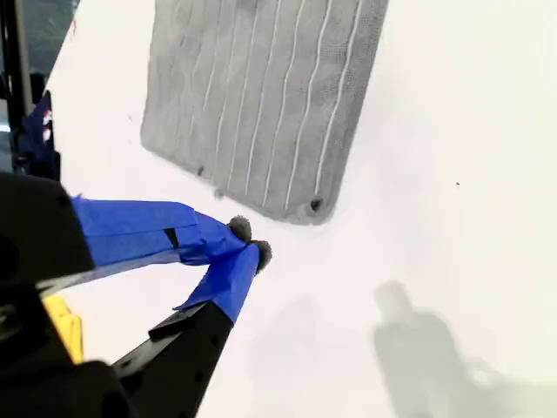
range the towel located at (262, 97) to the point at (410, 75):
13.2 cm.
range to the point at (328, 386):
27.0 cm.
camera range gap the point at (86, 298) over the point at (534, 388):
47.2 cm.
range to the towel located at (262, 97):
32.2 cm.
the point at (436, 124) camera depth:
21.4 cm.
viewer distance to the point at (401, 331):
22.9 cm.
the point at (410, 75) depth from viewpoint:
22.7 cm.
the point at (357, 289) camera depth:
25.3 cm.
